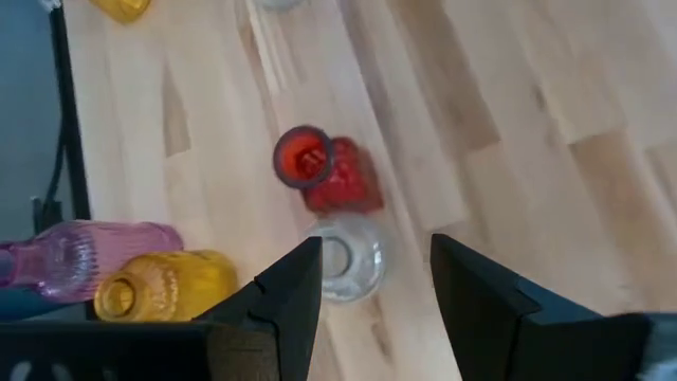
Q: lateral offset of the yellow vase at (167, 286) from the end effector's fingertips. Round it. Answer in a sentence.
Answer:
The arm's lateral step to align the jaws with the yellow vase at (167, 286) is 14 cm to the left.
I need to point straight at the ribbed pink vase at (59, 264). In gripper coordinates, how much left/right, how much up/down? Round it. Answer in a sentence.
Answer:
The gripper should go 21 cm to the left and 7 cm down.
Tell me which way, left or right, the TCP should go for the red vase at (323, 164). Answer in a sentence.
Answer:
Compared with the jaws, the red vase at (323, 164) is off to the left.
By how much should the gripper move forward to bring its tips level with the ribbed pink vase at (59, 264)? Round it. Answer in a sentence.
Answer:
Counting only the direction the gripper points, the ribbed pink vase at (59, 264) is ahead of the jaw tips by 11 cm.
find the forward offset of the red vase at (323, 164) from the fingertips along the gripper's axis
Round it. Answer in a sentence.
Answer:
In the gripper's forward direction, the gap from the tips to the red vase at (323, 164) measures 10 cm.
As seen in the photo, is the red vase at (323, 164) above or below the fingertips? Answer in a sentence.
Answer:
The red vase at (323, 164) appears above the fingertips in the photo.
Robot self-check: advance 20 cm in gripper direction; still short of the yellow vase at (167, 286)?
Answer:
nope
